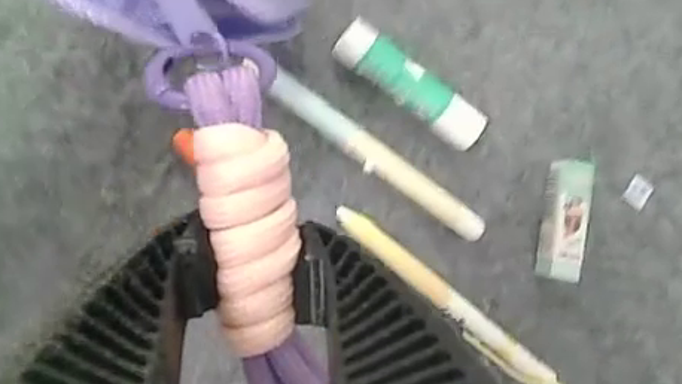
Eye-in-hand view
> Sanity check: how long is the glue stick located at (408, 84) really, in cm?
9 cm
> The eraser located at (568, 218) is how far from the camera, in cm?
34 cm
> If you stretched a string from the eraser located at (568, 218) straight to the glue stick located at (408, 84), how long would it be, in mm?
103 mm
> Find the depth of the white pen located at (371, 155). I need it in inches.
13 in
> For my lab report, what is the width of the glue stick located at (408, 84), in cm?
2 cm
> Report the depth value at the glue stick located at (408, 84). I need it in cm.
34 cm
